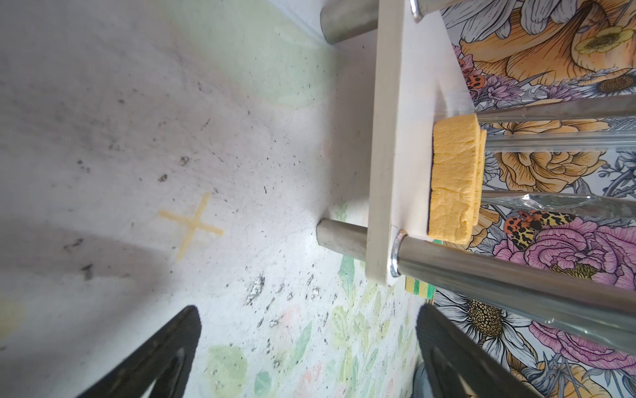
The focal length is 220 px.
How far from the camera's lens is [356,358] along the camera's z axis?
27.7 centimetres

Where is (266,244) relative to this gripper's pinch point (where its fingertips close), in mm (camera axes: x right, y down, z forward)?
(-29, -18, 55)

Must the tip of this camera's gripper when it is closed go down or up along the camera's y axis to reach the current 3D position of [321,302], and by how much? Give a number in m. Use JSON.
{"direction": "down", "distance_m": 0.044}

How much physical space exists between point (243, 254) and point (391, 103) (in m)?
0.122

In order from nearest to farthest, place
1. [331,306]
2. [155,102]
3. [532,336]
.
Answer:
[155,102]
[331,306]
[532,336]

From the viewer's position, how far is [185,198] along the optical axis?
0.352 feet

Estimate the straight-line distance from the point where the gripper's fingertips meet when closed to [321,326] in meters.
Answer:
0.133

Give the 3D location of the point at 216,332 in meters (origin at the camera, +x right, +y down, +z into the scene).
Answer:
(-0.053, 0.074, 0.126)

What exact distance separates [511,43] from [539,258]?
1.803ft

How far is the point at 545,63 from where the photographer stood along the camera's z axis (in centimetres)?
47.9

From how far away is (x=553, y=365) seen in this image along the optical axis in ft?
1.870

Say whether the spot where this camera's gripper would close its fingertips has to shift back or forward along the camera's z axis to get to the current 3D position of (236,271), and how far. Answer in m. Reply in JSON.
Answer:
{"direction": "forward", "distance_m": 0.038}

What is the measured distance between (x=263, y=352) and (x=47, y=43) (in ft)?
0.583

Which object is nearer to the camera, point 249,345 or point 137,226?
point 137,226

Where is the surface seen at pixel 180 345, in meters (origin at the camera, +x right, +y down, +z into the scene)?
(-0.046, 0.051, 0.079)

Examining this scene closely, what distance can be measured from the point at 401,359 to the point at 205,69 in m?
0.550

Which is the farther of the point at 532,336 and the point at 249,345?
the point at 532,336

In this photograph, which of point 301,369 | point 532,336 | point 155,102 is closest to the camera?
point 155,102

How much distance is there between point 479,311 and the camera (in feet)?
2.222

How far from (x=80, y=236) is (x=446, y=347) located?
0.136 metres

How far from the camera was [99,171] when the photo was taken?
8.3cm

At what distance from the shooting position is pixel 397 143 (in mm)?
135

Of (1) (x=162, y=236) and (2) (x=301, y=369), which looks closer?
(1) (x=162, y=236)

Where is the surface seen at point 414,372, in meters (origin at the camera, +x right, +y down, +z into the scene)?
(0.259, 0.422, 0.557)

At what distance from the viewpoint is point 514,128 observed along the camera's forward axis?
70.8cm

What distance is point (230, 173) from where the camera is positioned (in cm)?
12.4

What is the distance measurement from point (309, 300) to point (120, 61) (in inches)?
7.27
